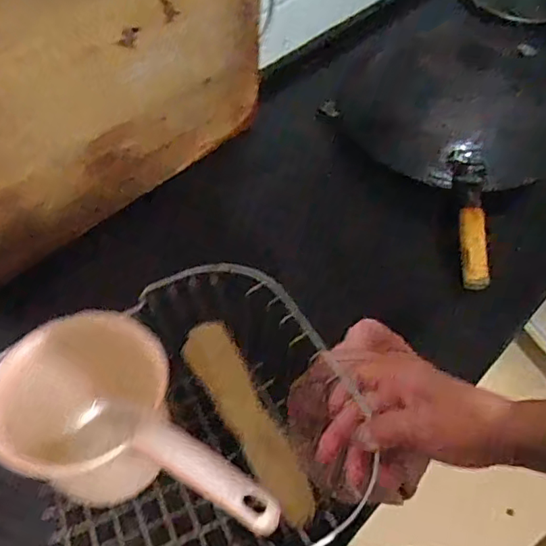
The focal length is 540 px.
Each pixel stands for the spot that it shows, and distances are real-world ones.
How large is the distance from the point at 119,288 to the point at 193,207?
0.565 feet

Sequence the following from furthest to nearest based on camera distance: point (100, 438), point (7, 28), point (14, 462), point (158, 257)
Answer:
1. point (158, 257)
2. point (100, 438)
3. point (7, 28)
4. point (14, 462)

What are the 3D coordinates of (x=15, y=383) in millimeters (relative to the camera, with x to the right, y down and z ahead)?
(-246, 105, 478)

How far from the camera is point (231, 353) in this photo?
0.556m

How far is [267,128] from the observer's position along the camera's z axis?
905 mm

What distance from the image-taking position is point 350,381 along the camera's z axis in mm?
436

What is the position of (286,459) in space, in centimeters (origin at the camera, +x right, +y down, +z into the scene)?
(0.9, 16.8, 48.2)

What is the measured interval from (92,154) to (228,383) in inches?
12.93

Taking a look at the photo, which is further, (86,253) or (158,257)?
(158,257)

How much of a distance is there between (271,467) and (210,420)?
8.9cm

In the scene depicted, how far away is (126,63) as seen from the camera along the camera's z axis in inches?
24.14

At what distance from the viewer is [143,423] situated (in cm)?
55.8

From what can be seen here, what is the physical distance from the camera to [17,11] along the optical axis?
0.476 metres

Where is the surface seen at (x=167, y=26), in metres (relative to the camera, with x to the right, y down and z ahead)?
(-0.130, -0.294, 0.642)

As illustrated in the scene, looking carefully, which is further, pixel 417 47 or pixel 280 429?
pixel 417 47

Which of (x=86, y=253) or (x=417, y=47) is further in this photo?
(x=417, y=47)

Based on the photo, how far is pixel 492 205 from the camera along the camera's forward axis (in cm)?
84.5

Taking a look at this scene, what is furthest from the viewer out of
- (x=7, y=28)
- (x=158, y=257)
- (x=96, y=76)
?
(x=158, y=257)

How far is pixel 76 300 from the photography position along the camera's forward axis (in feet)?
2.556

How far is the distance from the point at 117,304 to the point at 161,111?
30.9 centimetres

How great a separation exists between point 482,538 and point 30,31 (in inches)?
33.40

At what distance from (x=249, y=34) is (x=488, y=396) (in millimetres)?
618

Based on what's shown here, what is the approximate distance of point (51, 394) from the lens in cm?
50.4
